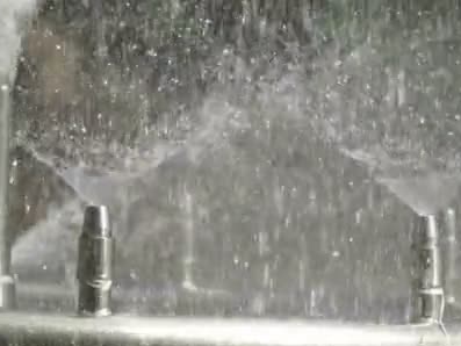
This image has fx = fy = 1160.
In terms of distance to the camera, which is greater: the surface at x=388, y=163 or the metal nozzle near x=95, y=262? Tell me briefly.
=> The surface at x=388, y=163 is further away.
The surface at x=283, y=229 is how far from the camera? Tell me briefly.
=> 5.3 feet, roughly.
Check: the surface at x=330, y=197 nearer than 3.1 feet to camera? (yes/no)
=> No
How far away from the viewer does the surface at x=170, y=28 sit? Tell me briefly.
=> Around 5.3 feet.
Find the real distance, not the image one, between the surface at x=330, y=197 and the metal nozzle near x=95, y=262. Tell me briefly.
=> My estimate is 1.2 feet.
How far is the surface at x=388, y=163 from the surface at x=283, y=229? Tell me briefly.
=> They're about 0.6 feet apart.
